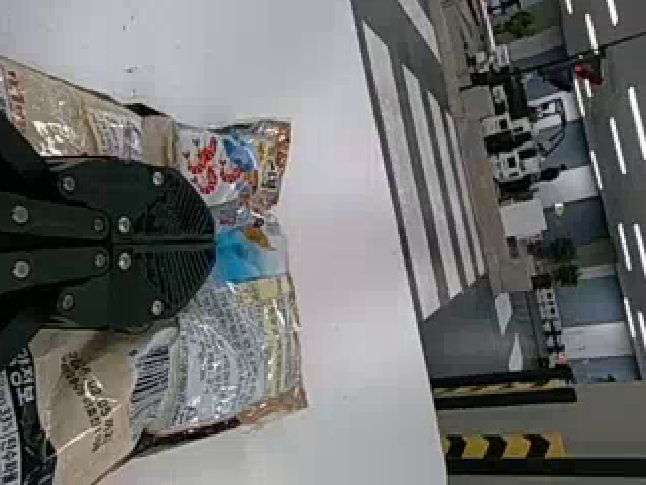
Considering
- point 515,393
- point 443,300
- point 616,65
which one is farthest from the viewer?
point 616,65

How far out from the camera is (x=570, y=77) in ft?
18.766

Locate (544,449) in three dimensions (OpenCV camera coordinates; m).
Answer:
(1.019, 0.956, 1.955)

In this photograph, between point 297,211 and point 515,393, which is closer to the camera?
point 297,211

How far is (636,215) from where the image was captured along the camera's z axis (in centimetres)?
894.5

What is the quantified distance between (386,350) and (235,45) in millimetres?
313

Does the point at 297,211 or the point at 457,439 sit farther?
the point at 457,439

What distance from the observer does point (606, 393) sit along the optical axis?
2358 mm

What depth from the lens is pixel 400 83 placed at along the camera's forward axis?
3.814m

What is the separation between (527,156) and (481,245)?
3.986m

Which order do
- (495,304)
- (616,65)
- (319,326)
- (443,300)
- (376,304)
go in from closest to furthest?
(319,326)
(376,304)
(443,300)
(495,304)
(616,65)

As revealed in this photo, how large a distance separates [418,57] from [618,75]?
5.624 metres

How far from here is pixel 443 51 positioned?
20.554 feet

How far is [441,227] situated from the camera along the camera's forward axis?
4126 mm

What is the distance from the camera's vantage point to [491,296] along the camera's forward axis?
6.160 meters

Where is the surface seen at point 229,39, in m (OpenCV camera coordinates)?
(-0.068, -0.147, 0.320)

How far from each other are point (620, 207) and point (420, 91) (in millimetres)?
8739

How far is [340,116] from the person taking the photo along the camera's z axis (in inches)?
18.25

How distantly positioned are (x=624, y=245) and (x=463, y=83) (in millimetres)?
7672

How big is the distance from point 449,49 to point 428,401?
21.972 ft

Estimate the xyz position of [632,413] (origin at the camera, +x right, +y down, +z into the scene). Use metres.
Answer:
(1.544, 0.852, 2.084)

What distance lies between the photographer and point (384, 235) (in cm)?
51.4
